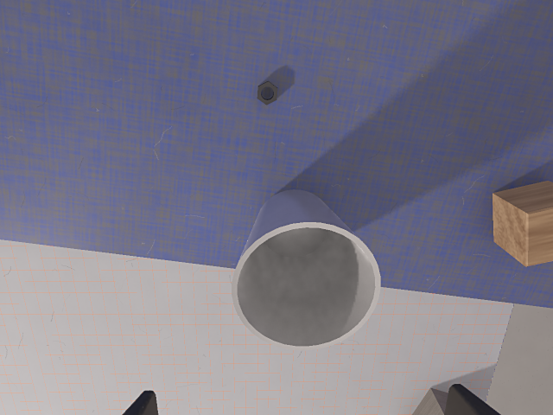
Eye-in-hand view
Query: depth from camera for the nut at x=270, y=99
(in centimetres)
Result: The camera is 25.1 cm from the nut at x=270, y=99.
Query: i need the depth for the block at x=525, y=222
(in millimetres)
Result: 252 mm from the camera.
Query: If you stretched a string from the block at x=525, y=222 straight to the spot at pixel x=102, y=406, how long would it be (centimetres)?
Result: Roughly 37.8 cm in a straight line.
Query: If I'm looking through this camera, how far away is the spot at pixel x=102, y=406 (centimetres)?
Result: That's 35.2 cm.
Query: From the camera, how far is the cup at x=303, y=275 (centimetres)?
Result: Looks like 27.7 cm.
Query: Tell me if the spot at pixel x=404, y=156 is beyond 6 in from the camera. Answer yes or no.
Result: yes
